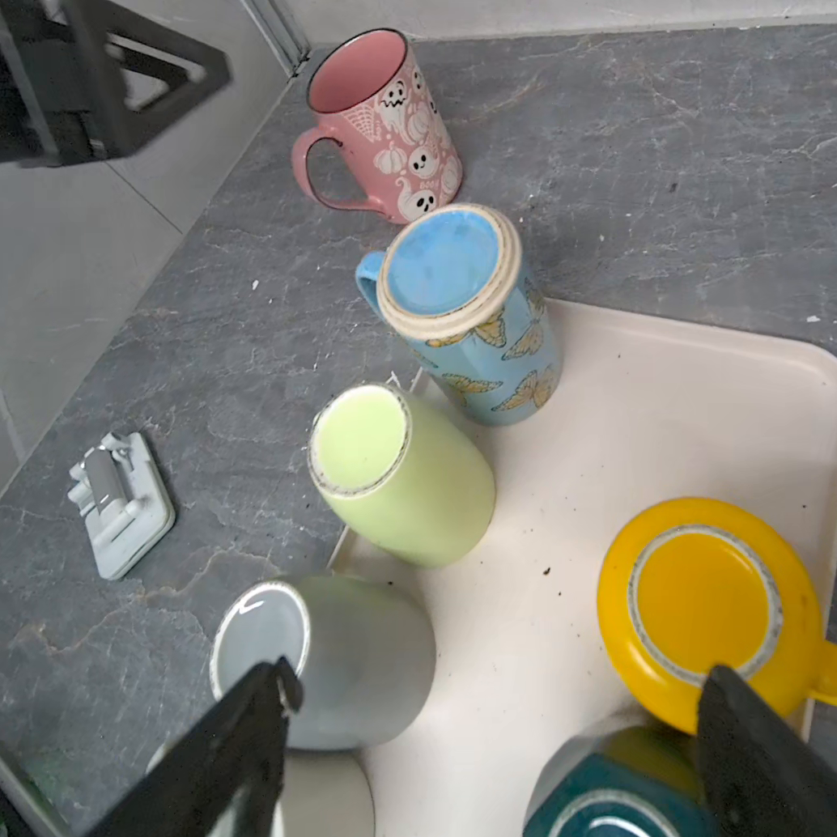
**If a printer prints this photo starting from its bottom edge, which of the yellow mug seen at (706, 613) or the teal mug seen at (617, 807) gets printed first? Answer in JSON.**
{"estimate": "the teal mug"}

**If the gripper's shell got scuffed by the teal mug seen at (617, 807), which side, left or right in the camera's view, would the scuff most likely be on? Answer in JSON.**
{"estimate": "right"}

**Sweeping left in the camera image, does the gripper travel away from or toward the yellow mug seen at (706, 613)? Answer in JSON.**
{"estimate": "away from"}

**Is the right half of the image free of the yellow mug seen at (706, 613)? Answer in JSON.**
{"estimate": "no"}

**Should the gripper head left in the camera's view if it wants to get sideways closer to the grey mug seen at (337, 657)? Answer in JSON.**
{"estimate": "yes"}

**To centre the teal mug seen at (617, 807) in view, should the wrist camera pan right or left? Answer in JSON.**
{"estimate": "right"}

